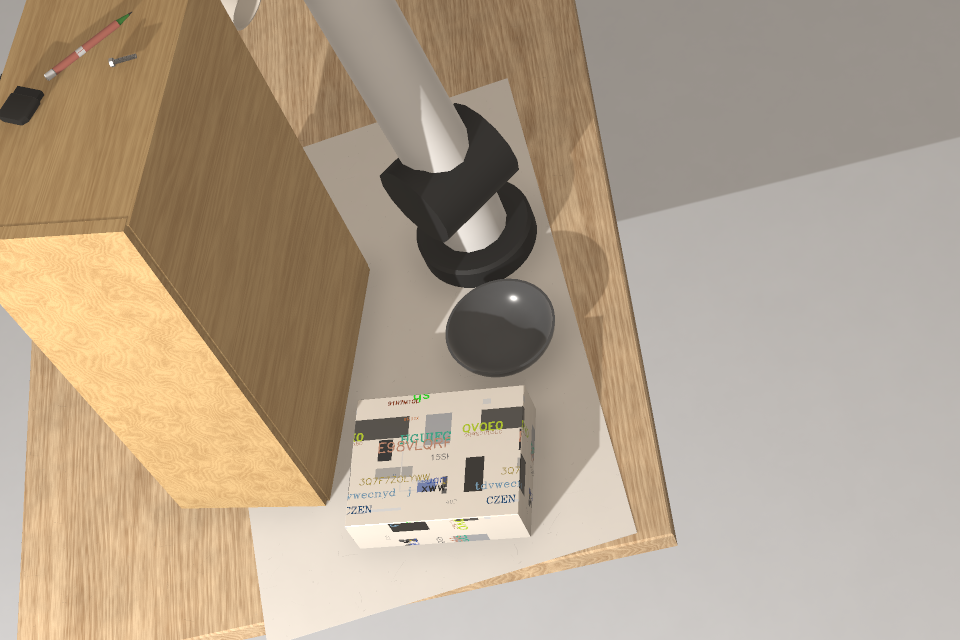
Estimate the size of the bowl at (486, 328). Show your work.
Actual size ≈ 12.3 cm
Endpoints: (446, 328), (554, 328)
Apparent size = 554 - 446 = 108 px
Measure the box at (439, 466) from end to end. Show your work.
Actual size ≈ 19.8 cm
Endpoints: (350, 473), (533, 460)
Apparent size = √((533 - 350)² + (473 - 460)²) = 183 px
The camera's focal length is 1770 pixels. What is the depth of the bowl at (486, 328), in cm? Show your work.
Distance = focal length · actual size / apparent size = 1770 · 12.3 / 108 = 201.6 cm
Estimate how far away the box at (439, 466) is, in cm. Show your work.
Distance = focal length · actual size / apparent size = 1770 · 19.8 / 183 = 191.5 cm
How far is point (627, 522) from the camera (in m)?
1.86
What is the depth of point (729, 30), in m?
3.08
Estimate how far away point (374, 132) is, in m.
2.25
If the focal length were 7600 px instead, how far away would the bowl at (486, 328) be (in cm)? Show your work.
Distance = focal length · actual size / apparent size = 7600 · 12.3 / 108 = 865.6 cm
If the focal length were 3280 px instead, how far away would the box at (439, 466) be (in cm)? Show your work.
Distance = focal length · actual size / apparent size = 3280 · 19.8 / 183 = 354.9 cm
